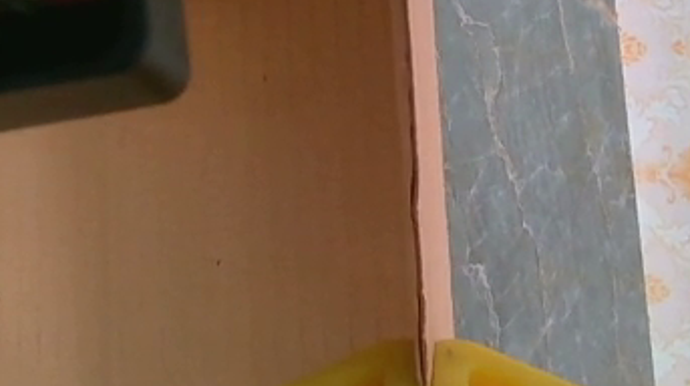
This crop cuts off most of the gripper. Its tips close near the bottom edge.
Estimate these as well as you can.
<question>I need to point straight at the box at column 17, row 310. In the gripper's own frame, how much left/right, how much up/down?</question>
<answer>Move the gripper 7.7 cm left and 2.7 cm down.</answer>
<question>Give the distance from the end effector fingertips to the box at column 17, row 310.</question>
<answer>Close to 9.1 cm.</answer>
